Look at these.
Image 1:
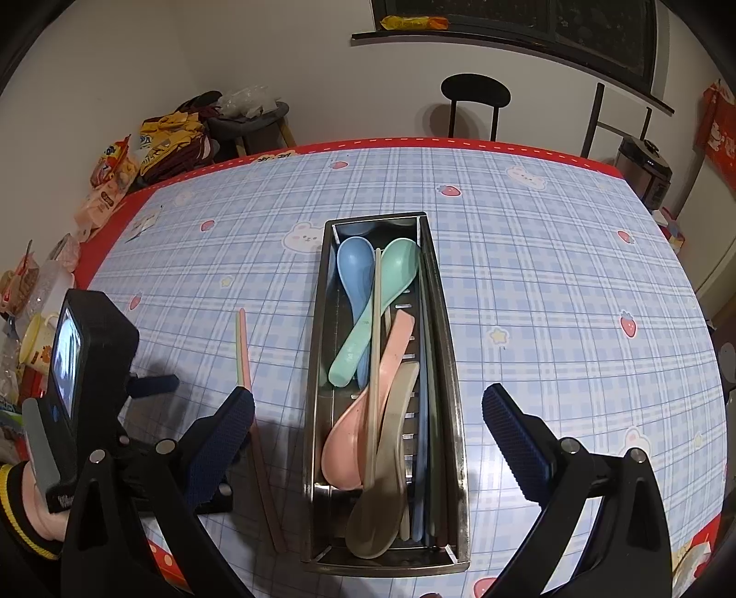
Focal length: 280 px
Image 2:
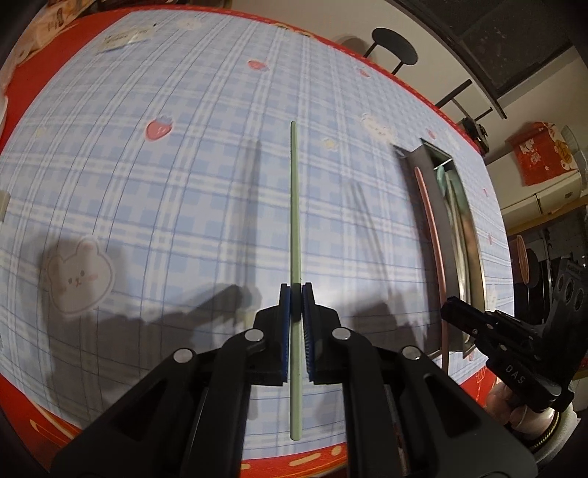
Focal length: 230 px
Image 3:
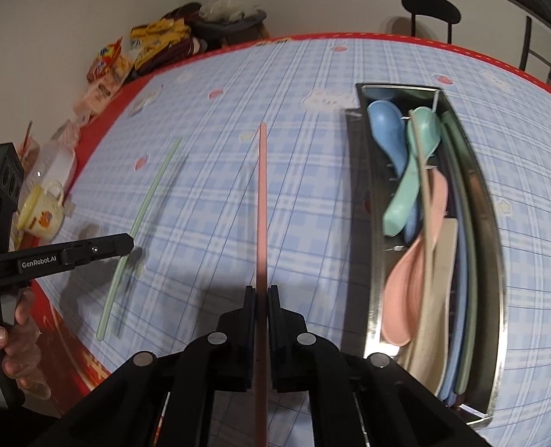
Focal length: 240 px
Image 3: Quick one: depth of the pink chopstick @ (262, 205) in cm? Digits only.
16.2
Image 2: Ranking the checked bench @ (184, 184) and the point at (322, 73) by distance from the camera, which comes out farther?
point at (322, 73)
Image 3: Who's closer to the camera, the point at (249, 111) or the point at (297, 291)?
point at (297, 291)
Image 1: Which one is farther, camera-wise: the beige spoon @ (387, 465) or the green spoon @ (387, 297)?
green spoon
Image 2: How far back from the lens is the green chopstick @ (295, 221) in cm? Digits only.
14.3
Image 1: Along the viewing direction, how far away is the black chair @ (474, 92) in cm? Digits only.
71.8
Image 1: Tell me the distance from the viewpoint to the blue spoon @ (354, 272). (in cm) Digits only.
25.9
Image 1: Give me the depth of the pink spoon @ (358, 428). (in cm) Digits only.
18.3
